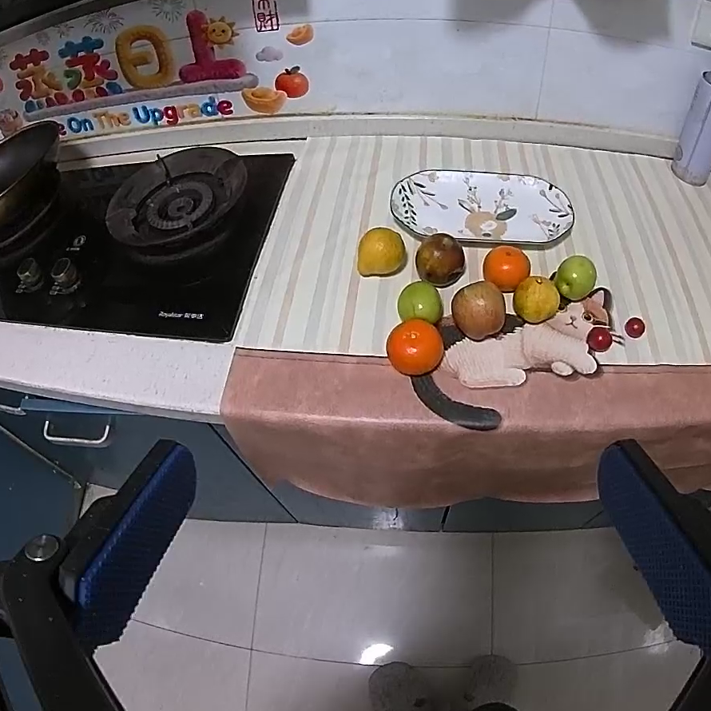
Query: which one's actually smaller, the floral plate at [469, 204] or the orange at [415, 349]?
[1] the floral plate
[2] the orange
Result: 2
Query: Which horizontal direction does the black stove at [172, 270] take toward the floral plate at [469, 204] in this image, right or left?
[1] left
[2] right
Result: 2
Query: Seen from the wrist camera, is moving the black stove at [172, 270] toward the orange at [415, 349] a move to the right or to the left?
[1] left
[2] right
Result: 2
Query: To drag the orange at [415, 349] across to the floral plate at [469, 204], does it go up or down in the image?
[1] up
[2] down
Result: 1
